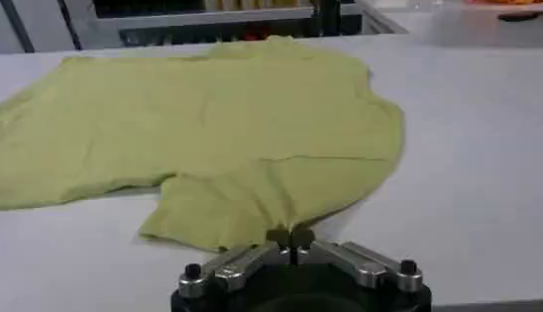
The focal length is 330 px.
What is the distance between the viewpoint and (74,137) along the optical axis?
1.242 feet

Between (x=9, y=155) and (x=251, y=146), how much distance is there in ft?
0.844

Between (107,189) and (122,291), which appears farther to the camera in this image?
(107,189)

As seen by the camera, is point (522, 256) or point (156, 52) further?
point (156, 52)

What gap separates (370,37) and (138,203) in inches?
22.68

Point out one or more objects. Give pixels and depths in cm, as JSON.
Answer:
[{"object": "shirt", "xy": [210, 128], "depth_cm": 38.3}]

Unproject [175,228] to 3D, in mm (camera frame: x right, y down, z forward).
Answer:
(-74, 56, 255)

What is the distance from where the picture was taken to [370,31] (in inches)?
47.04

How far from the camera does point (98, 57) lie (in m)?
0.613

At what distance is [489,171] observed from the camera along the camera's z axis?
298 millimetres

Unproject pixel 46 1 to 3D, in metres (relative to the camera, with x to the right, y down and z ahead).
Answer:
(-1.246, -0.853, 1.869)

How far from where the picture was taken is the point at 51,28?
1.945m

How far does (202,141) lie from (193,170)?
0.054 metres

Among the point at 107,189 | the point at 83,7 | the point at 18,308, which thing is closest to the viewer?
the point at 18,308

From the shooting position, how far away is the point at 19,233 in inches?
10.29

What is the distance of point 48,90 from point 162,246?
15.31 inches

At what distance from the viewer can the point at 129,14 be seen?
1351 mm

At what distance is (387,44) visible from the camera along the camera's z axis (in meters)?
0.631
